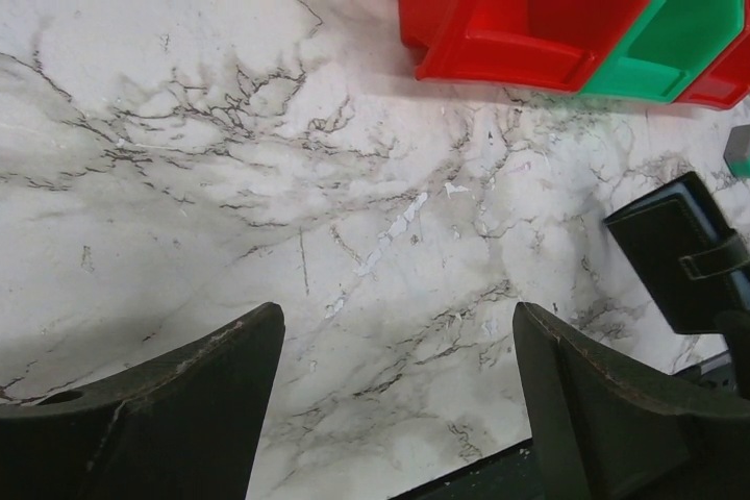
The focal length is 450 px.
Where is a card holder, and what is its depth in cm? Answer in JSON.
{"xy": [689, 255], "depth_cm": 30.1}
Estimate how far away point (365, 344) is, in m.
0.236
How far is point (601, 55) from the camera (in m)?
0.256
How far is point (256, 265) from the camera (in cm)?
20.0
